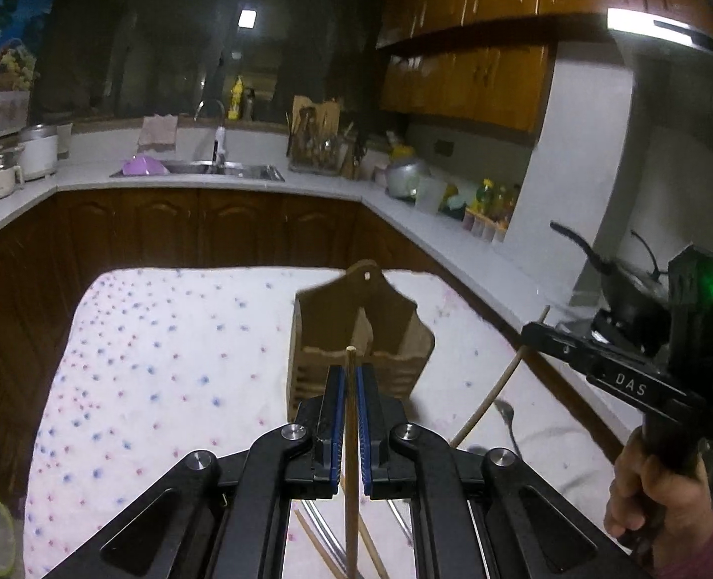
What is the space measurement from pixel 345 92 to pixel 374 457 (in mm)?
2072

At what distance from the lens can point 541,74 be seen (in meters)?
0.719

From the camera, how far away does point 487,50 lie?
0.902 metres

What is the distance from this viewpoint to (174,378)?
0.335 m

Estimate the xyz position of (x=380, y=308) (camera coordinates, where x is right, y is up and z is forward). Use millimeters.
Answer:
(27, -21, 354)

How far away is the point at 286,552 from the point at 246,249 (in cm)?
125.4

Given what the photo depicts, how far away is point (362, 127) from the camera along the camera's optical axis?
6.007ft

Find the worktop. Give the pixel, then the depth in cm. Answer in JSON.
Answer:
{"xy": [161, 366], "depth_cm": 34.5}

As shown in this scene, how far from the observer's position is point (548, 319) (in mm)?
645

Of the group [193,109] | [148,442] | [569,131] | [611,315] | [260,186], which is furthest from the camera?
[193,109]

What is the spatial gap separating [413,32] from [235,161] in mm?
1210

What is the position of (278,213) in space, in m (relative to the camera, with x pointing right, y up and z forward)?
(-0.332, 0.329, 1.274)

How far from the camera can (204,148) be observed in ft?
4.716

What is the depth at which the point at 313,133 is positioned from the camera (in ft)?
4.869

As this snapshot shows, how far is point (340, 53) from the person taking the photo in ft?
5.067

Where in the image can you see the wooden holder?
(362, 345)

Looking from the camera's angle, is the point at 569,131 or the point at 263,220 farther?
the point at 263,220

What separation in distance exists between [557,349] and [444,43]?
1.591 meters
